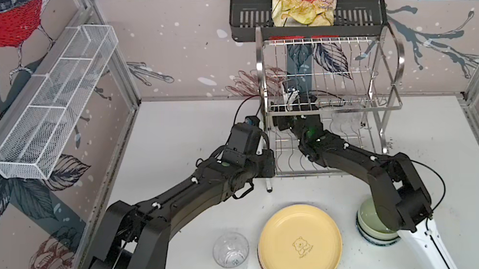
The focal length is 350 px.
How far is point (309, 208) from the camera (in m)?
0.888
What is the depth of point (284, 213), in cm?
90.2
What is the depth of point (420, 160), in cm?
106.9
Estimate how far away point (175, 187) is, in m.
0.573
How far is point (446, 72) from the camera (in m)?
1.215
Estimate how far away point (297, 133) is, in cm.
91.6
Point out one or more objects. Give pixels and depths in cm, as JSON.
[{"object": "yellow plate", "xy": [299, 246], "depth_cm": 86.2}]
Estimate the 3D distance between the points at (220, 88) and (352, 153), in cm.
65.0
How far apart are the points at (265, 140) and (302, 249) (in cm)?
30.5
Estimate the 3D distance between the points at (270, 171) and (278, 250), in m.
0.203
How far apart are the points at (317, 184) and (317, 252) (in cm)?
18.9
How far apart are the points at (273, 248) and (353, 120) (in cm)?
44.1
